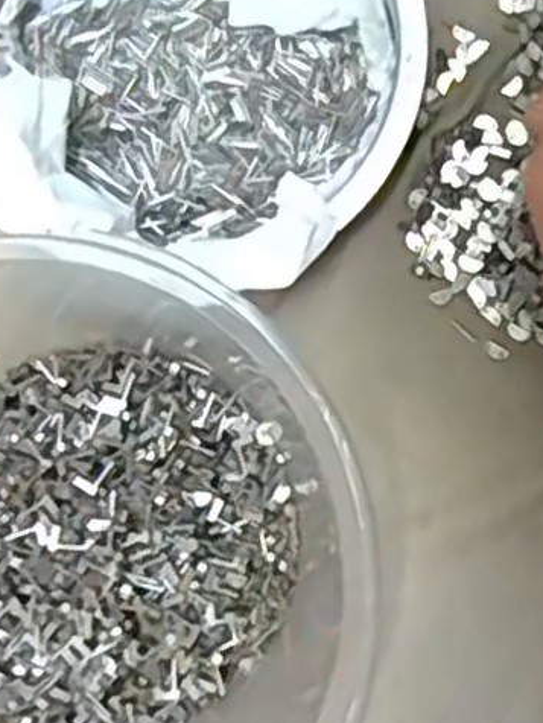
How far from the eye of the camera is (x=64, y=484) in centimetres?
25.7

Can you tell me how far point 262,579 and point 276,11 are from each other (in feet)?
0.501

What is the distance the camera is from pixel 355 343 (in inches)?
10.34

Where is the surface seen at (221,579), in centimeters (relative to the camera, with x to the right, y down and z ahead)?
(-1.2, 5.6, 26.3)

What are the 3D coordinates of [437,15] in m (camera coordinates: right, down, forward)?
(0.046, -0.096, 0.263)

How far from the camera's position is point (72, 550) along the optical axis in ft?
0.833

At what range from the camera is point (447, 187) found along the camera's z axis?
0.857ft

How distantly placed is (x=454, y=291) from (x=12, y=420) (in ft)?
0.396

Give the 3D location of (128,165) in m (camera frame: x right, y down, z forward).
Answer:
(-0.040, -0.055, 0.274)

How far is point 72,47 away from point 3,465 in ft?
0.380

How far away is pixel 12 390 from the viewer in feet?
0.879

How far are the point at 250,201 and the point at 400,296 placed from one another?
0.049 meters

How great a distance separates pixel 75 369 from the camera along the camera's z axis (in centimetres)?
26.7

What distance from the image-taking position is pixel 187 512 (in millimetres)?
263

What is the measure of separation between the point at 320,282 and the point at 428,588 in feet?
0.278

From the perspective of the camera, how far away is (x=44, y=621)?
0.840ft

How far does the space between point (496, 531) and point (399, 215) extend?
0.087 meters

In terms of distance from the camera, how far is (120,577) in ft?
0.836
